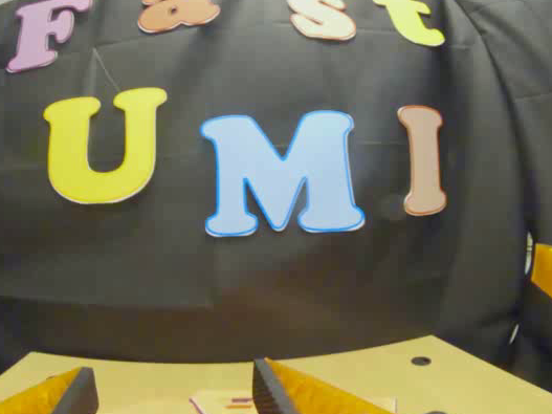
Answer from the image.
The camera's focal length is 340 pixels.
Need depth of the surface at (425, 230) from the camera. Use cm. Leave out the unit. 92.1
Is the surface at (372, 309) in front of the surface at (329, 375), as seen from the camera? no
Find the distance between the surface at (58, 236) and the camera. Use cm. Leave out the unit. 76.1
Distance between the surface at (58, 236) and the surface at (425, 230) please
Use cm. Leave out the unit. 104.5
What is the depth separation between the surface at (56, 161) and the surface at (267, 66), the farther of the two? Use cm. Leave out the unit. 14.8
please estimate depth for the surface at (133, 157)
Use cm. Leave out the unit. 84.1
